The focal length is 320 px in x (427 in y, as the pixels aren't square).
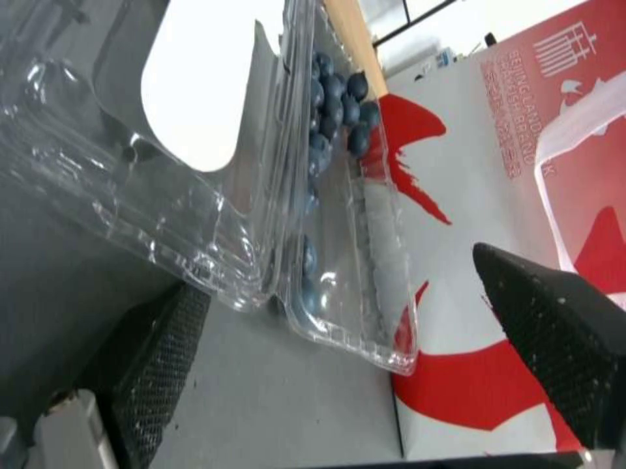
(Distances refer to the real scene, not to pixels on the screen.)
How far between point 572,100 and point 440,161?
0.363ft

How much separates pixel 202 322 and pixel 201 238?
0.091 feet

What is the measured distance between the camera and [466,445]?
291 millimetres

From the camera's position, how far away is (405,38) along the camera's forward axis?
265.2cm

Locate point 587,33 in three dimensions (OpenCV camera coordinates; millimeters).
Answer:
(243, -135, 277)

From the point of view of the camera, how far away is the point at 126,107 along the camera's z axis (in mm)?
108

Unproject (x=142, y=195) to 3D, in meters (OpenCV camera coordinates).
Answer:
(-0.058, -0.011, 0.108)

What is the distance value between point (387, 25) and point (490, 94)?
260.0cm

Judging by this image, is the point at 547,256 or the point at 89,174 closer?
the point at 89,174

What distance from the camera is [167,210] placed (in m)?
0.116

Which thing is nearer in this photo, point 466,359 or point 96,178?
point 96,178

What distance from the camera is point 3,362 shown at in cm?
7.0

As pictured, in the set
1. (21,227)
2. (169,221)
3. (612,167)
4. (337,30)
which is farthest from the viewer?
(337,30)

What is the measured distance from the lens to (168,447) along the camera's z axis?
0.100 m

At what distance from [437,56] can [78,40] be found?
305.2 cm

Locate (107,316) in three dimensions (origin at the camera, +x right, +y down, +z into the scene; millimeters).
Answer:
(-60, 17, 91)

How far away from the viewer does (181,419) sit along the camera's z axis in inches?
4.17

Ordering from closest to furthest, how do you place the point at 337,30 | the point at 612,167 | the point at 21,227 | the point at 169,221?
the point at 21,227 < the point at 169,221 < the point at 612,167 < the point at 337,30

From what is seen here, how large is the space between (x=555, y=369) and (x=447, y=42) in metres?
3.076

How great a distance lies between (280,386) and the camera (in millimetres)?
159

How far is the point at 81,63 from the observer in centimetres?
9.7

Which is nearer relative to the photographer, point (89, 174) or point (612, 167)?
point (89, 174)

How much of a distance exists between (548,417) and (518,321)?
0.234 metres
